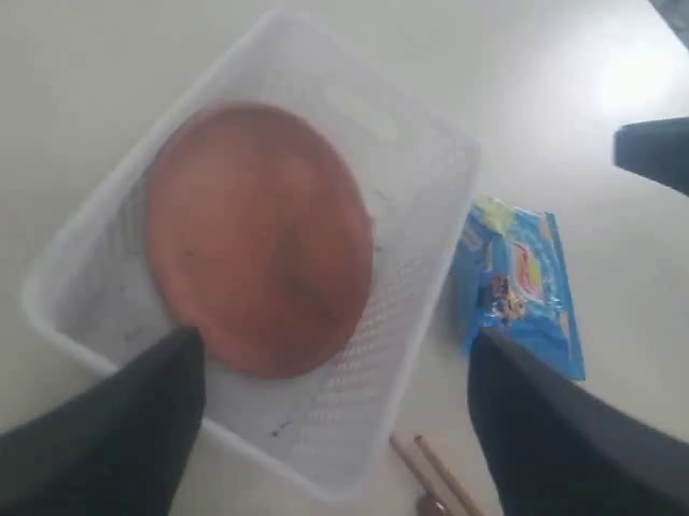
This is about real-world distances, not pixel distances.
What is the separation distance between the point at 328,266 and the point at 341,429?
9.2cm

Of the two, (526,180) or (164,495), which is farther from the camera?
(526,180)

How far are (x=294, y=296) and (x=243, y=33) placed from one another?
22.3 centimetres

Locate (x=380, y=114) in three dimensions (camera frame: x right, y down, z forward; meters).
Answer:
(0.023, -0.074, 0.327)

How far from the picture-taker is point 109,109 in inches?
13.18

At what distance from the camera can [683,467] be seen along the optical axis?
0.065m

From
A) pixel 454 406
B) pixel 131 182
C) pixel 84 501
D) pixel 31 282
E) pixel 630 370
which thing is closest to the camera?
pixel 84 501

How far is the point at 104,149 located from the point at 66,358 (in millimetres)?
126

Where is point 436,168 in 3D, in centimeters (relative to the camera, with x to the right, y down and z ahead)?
(6.0, -4.3, 34.1)

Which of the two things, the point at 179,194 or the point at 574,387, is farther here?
the point at 179,194

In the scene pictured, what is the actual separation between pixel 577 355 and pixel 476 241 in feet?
0.368

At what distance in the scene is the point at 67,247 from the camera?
0.207 m

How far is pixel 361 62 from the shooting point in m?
0.307

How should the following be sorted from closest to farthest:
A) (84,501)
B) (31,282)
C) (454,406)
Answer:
(84,501) → (31,282) → (454,406)

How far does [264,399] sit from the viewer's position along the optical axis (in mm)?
299

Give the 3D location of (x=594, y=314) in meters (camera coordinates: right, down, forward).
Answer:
(0.201, 0.064, 0.427)

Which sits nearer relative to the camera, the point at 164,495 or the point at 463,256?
the point at 164,495

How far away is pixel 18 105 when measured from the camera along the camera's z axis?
31.4cm

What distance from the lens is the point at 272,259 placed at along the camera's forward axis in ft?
0.947

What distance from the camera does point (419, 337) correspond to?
0.242 m

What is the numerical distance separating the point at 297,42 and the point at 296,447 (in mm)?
227

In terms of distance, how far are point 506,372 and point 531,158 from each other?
0.411m

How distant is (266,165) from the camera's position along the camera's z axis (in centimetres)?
30.4
